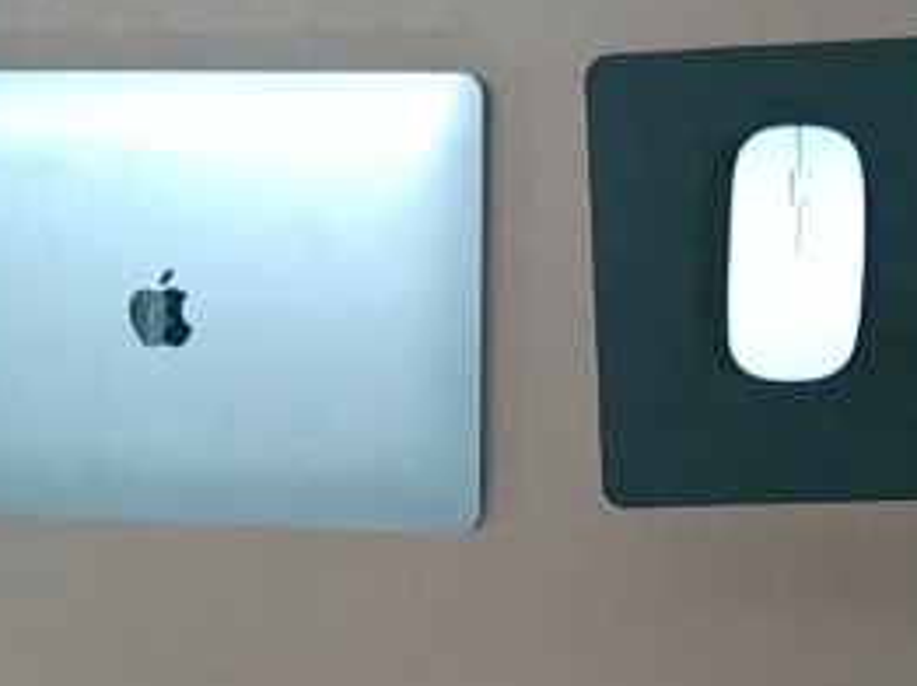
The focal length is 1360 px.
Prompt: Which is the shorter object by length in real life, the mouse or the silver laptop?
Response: The mouse

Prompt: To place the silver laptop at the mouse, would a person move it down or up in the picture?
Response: Up

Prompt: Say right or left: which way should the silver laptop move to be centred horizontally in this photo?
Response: Right

